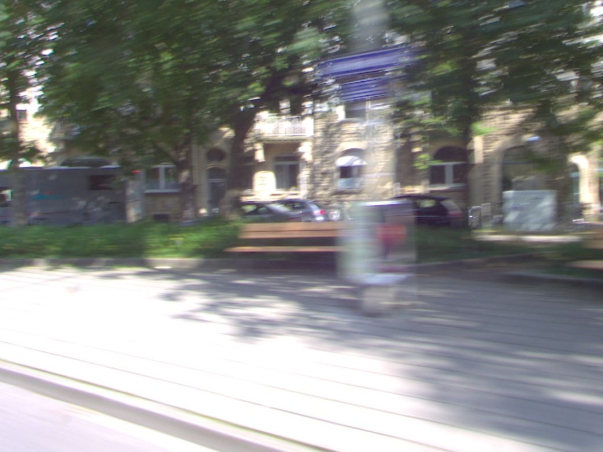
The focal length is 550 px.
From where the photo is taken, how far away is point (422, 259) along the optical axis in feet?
30.3

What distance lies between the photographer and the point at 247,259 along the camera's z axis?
9.73m

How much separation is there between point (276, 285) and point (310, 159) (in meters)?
21.1

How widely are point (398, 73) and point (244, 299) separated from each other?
11.8ft

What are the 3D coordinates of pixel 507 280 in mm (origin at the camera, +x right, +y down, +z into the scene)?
(2904, 746, 7544)

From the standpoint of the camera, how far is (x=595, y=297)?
664 cm

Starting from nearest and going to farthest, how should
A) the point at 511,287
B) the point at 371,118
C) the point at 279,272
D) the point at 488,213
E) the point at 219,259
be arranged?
the point at 371,118
the point at 511,287
the point at 279,272
the point at 219,259
the point at 488,213

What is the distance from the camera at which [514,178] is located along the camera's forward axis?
98.7ft

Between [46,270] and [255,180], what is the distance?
62.6ft

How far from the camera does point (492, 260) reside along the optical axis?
9.81 m

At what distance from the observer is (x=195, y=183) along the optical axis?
29.8 m

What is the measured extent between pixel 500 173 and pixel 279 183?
11.6m

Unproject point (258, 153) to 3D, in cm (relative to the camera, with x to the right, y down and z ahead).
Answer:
(-215, -360, 2860)

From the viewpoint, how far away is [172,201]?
29814 millimetres

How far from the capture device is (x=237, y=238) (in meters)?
10.9

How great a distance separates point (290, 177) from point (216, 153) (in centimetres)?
410

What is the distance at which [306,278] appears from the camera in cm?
896

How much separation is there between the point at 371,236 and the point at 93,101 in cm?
1231

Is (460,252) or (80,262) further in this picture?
(80,262)

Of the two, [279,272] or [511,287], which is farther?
[279,272]

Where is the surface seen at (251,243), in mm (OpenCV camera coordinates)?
(-926, 312, 10552)

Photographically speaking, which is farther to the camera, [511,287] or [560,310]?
[511,287]

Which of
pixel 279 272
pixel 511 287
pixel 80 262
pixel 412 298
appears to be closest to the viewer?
pixel 412 298
